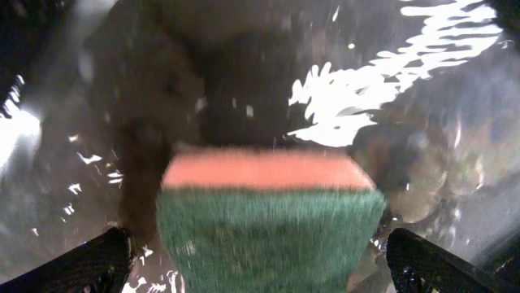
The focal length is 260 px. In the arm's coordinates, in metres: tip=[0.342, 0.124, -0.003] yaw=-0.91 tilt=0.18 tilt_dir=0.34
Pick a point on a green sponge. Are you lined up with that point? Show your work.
Green sponge: pixel (253, 241)
Going straight down, the gripper lands at: (258, 240)
Gap right in the image ≈ -0.002 m
Gap up in the image ≈ 0.013 m
Image right, in the arm's axes = (cos(yaw), sin(yaw)) = (cos(-0.91), sin(-0.91)) = (0.614, -0.790)
Image up, in the arm's axes = (-sin(yaw), cos(yaw)) = (0.790, 0.614)
Move = gap right * image right + gap up * image up = -0.002 * (0.614, -0.790) + 0.013 * (0.790, 0.614) = (0.009, 0.010) m
New position = tip + move = (0.342, 0.124) + (0.009, 0.010) = (0.351, 0.134) m
Distance to move = sqrt(0.009^2 + 0.010^2) = 0.013 m
Lined up (within 0.02 m)? 0.013 < 0.02, so yes
